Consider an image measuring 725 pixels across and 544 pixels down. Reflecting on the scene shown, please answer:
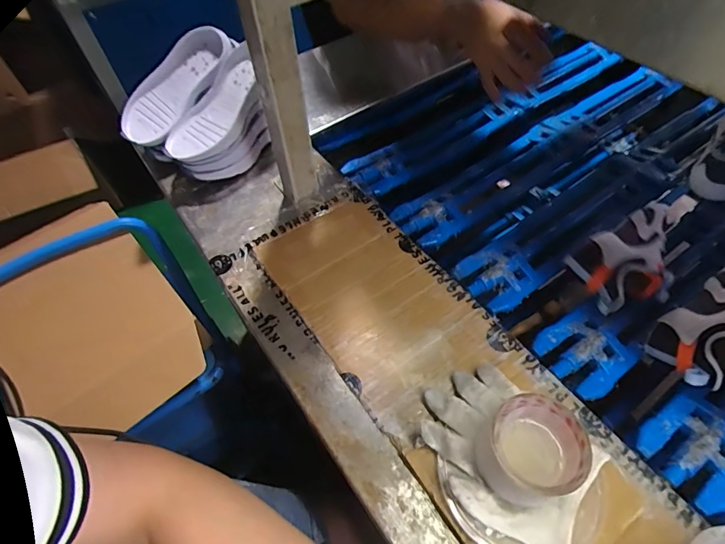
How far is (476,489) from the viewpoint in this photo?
0.371 meters

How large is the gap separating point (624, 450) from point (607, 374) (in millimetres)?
108

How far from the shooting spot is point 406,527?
38.9cm

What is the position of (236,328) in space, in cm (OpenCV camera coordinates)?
(-40.4, 18.1, 135.9)

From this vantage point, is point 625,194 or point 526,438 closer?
point 526,438

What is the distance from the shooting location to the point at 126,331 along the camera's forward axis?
2.308ft

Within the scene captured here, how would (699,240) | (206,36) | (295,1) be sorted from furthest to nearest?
(206,36) > (699,240) > (295,1)

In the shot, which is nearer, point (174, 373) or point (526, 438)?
point (526, 438)

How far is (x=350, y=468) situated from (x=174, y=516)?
0.580ft

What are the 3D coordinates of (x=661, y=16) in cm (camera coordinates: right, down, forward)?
(17.5, -15.0, 24.8)

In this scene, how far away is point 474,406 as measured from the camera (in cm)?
42.3

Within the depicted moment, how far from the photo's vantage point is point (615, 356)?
0.516 m

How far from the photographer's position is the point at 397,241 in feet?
1.896

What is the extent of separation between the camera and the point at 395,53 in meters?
1.071

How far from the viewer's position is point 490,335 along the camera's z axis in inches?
19.29

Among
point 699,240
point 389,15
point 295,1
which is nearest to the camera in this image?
point 295,1

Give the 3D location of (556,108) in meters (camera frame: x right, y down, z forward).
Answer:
(0.373, -0.315, 0.818)

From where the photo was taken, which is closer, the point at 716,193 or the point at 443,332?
the point at 443,332

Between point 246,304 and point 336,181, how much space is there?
0.787 feet

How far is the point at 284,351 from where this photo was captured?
19.62 inches

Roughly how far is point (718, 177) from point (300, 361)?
0.685m

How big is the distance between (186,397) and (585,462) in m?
0.594

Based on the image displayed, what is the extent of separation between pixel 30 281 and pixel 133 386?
30.7 cm
